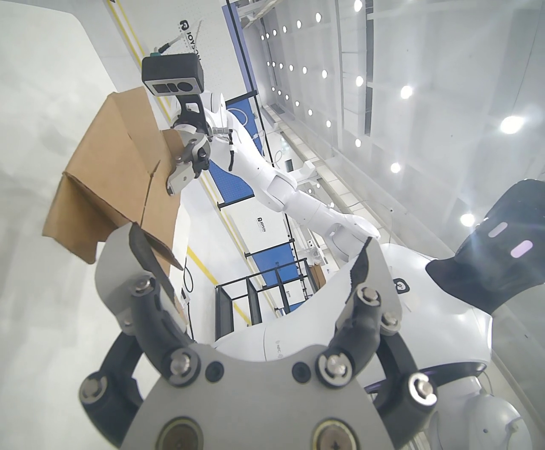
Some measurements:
Can you tell how far the spot at pixel (x=434, y=198) is from the camera, in metres? No need to be exact.
3.7
Based on this photo, what's the distance between the spot at pixel (x=454, y=197) and the spot at pixel (x=434, y=198), in metres? No need to be exact.
0.4
what's the gap in depth from the spot at pixel (x=108, y=126) to the spot at pixel (x=207, y=87)
I need it in metres. No need to be exact.
2.3
From this vantage point, how far off is the spot at pixel (x=384, y=50), in metres? No need to be exact.
3.4
How much more depth does the spot at pixel (x=454, y=197) have than the spot at pixel (x=82, y=114), in metres? No need to be exact.
3.0
how far between the spot at pixel (x=207, y=87) and the spot at pixel (x=384, y=50)
I need it in metres. No need to be exact.
3.4
What's the camera depth reading for the spot at pixel (x=477, y=154), in metres? No need to be exact.
2.7
